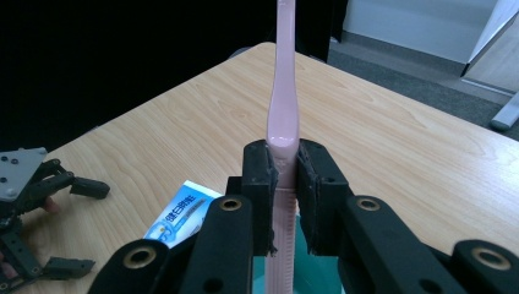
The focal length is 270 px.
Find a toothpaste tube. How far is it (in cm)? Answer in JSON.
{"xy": [178, 223], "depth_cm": 28.1}
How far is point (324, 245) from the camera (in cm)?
7.9
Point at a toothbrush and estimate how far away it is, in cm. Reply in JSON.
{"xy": [283, 112], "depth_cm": 9.6}
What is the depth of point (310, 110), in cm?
41.1
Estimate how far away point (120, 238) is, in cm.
30.3
